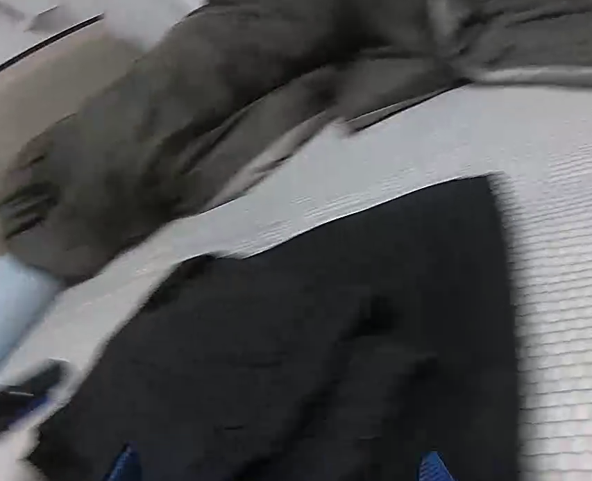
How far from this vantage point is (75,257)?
0.87 metres

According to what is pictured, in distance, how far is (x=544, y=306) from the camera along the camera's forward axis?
0.23 metres

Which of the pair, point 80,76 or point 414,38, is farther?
point 80,76

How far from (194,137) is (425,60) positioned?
43.1 centimetres

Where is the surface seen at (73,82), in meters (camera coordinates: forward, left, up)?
(1.651, 0.952, 0.760)

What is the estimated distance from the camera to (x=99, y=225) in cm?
83.8

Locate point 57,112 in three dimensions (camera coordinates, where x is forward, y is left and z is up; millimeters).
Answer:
(1541, 952, 582)

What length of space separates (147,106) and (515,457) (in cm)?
79.6

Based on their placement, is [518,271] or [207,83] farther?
[207,83]

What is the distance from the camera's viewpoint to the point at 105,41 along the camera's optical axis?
6.151 ft

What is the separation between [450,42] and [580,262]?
1.332 ft

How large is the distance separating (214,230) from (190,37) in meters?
0.41

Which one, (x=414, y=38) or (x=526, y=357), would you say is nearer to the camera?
(x=526, y=357)

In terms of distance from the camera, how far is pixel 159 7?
1.83m

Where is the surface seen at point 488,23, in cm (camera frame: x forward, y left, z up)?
(51.3, -26.7, 32.3)

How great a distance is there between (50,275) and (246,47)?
0.67m

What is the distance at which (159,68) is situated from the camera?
2.507 ft

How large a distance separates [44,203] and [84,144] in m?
0.23

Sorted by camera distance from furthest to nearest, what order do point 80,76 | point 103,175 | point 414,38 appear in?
1. point 80,76
2. point 103,175
3. point 414,38

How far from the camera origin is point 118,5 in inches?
73.46

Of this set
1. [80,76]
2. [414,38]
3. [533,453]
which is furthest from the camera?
[80,76]

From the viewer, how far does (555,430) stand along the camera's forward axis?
166 millimetres

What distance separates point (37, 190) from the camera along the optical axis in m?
0.94
